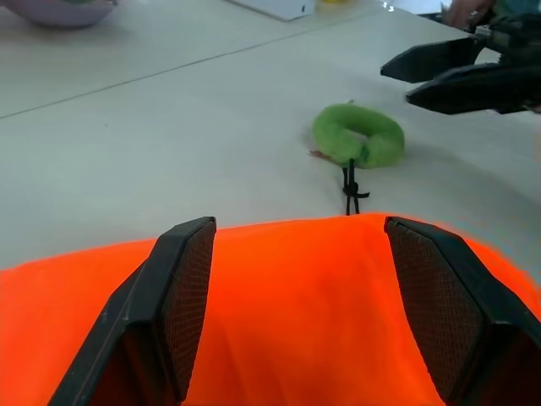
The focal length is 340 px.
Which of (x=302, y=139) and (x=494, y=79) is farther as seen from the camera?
(x=302, y=139)

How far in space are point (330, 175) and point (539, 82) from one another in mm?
134

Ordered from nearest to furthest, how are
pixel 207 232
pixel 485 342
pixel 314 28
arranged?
1. pixel 485 342
2. pixel 207 232
3. pixel 314 28

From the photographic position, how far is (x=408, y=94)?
0.716 ft

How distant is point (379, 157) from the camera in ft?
0.823

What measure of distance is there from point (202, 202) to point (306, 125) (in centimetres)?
13.3

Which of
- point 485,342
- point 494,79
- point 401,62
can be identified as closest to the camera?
point 485,342

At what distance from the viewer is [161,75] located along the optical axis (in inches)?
12.33

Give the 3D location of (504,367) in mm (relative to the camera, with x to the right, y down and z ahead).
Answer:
(42, 29, 59)

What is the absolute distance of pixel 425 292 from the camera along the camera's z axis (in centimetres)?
7.8

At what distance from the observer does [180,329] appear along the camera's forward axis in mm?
69

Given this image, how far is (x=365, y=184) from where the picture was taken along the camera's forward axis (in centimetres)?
24.2

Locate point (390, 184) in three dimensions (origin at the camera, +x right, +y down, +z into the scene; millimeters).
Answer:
(89, -14, 247)

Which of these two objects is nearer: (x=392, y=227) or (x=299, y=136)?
(x=392, y=227)

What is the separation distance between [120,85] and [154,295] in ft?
0.923

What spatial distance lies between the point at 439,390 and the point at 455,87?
0.619ft

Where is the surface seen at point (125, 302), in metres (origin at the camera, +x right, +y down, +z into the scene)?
(-0.028, 0.019, 0.063)

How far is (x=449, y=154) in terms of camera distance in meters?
0.290

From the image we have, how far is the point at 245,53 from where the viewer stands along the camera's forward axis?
384 mm

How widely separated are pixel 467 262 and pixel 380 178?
189mm

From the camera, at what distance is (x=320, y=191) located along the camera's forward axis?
228 mm

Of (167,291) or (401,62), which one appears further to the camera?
(401,62)

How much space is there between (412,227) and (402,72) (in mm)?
227
